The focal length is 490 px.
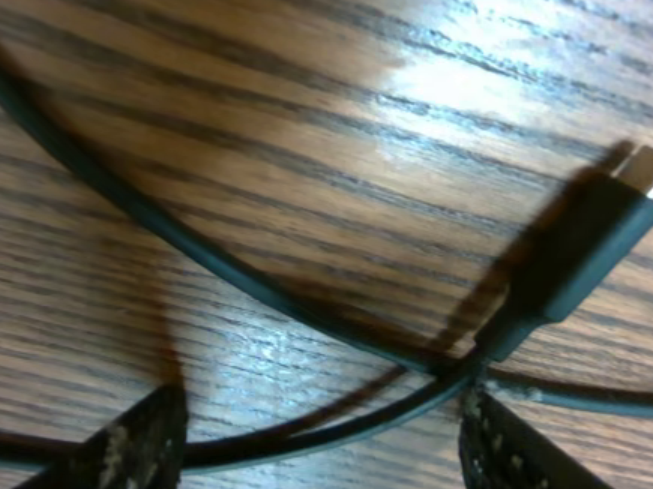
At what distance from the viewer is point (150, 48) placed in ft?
0.223

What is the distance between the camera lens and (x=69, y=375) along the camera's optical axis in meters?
0.092

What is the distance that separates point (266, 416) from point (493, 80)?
0.074m

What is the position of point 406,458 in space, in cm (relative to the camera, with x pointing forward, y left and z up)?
(10.4, -1.7, -4.6)

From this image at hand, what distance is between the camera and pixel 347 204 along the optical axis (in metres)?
0.079

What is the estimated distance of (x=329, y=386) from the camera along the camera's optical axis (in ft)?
0.311

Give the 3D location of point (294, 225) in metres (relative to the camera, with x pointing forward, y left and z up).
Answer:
(0.080, 0.005, 0.003)

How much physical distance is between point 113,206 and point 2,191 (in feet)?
0.056

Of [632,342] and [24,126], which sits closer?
[24,126]

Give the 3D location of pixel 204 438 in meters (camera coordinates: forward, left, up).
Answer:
(0.100, 0.025, -0.040)

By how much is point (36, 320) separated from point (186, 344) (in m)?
0.027

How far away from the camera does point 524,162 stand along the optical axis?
0.076 meters

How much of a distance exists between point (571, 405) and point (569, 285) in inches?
1.32

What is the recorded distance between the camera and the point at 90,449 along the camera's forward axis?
67 millimetres

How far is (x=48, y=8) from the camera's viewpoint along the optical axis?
0.065 metres

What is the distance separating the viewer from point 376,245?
0.269ft

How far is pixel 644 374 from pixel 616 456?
0.023 meters

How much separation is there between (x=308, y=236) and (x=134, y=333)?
3.7cm

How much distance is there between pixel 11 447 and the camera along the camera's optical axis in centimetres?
10.0
